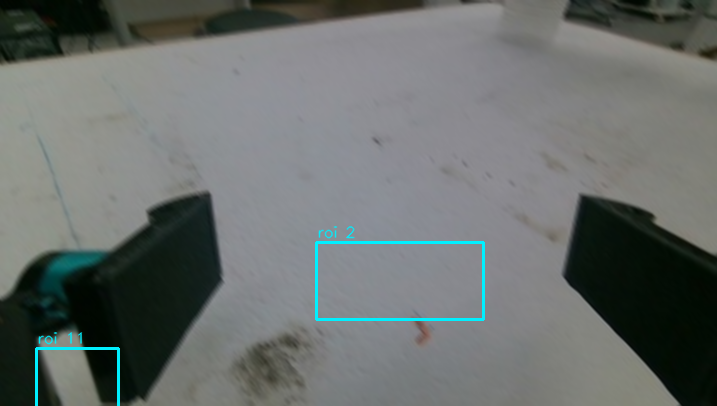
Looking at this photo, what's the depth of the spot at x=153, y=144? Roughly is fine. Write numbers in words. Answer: twenty-two centimetres
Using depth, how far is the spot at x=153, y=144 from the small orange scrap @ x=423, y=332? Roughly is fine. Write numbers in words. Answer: nineteen centimetres
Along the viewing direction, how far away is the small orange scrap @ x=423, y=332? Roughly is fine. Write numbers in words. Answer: fourteen centimetres
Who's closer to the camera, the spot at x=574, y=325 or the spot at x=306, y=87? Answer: the spot at x=574, y=325
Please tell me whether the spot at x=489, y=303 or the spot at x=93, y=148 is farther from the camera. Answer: the spot at x=93, y=148
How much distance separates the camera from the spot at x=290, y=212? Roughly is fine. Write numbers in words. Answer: eighteen centimetres
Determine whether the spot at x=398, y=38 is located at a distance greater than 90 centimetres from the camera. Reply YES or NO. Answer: NO
